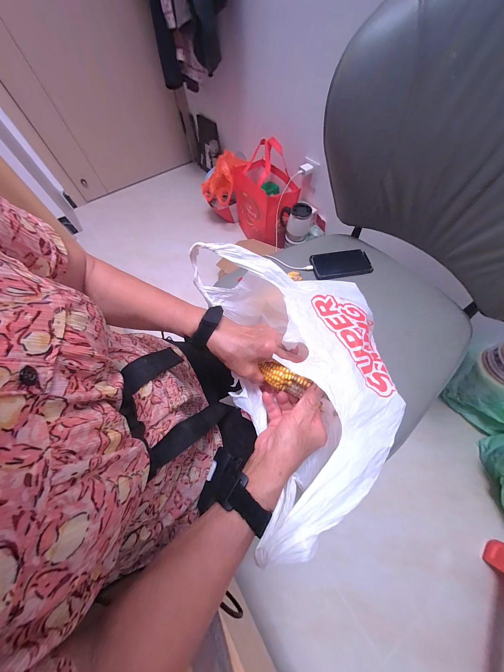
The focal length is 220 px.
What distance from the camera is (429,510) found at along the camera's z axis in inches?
25.52

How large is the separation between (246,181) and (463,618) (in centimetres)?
153.3

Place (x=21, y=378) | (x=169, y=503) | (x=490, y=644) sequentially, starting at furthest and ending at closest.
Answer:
(x=490, y=644) > (x=169, y=503) > (x=21, y=378)

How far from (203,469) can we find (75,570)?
21.1 cm

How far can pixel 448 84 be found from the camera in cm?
33.3

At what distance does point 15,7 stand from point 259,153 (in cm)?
112.4

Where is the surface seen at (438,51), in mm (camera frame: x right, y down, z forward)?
(303, -464, 361)

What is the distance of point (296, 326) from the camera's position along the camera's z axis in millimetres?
275

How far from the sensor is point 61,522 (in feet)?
0.408

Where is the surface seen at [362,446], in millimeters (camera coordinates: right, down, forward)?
(106, 107, 213)

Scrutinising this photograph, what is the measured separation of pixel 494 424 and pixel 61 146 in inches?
91.96

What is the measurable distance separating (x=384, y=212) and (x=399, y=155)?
0.102 m

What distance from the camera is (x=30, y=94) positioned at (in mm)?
1079

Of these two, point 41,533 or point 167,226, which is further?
point 167,226

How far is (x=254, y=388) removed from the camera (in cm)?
35.9

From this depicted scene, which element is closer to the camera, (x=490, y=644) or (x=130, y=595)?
(x=130, y=595)

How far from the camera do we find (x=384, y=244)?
1.815 ft

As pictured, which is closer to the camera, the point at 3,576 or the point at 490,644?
the point at 3,576

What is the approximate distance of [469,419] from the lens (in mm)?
729

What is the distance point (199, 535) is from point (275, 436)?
11.5 centimetres

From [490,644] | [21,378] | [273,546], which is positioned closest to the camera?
[21,378]

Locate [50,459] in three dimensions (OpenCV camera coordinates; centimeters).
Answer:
(-12.1, 7.4, 13.3)

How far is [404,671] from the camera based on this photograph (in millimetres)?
507
